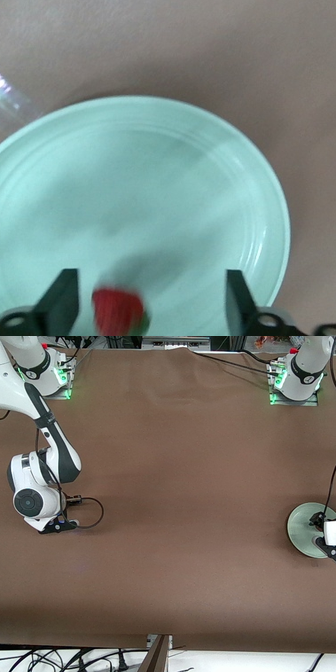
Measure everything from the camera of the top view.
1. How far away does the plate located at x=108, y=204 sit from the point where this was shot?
The estimated depth of the plate located at x=108, y=204 from the camera is 8.2 inches.
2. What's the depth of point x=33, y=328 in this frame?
Judging by eye, point x=33, y=328 is 4.3 inches from the camera.
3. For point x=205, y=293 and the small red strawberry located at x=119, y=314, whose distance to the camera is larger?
Of the two, point x=205, y=293 and the small red strawberry located at x=119, y=314, the farther is point x=205, y=293.
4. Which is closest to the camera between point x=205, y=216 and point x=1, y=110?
Of the two, point x=205, y=216 and point x=1, y=110, the one nearest the camera is point x=1, y=110.
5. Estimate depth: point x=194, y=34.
Point x=194, y=34 is at a depth of 7.6 inches.
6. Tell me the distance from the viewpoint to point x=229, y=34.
Point x=229, y=34 appears at a camera distance of 7.7 inches.
